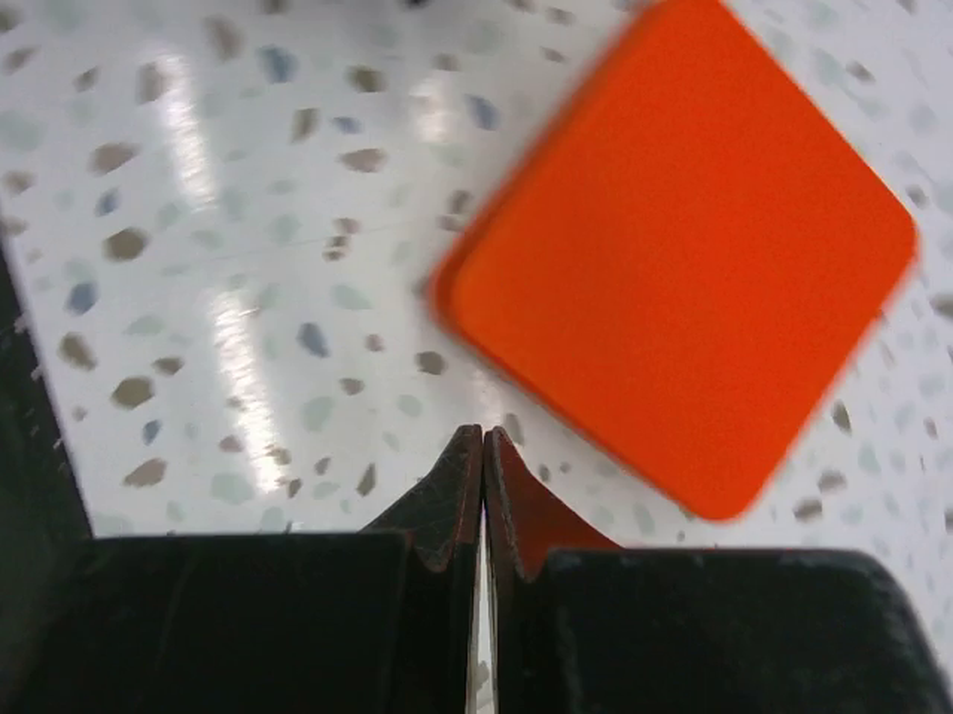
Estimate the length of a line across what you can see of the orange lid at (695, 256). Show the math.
Actual size ≈ 18.2 cm
Edge pixels: (567, 419), (813, 107)
Apparent size = √((813 - 567)² + (419 - 107)²) = 397 px
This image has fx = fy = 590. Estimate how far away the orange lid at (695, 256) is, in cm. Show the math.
Depth = focal length × actual size / apparent size = 590 × 18.2 / 397 = 27.0 cm
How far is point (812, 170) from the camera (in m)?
0.267
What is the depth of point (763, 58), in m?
0.255
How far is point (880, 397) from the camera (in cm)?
35.8
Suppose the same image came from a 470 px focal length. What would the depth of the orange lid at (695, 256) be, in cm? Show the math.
Depth = focal length × actual size / apparent size = 470 × 18.2 / 397 = 21.5 cm
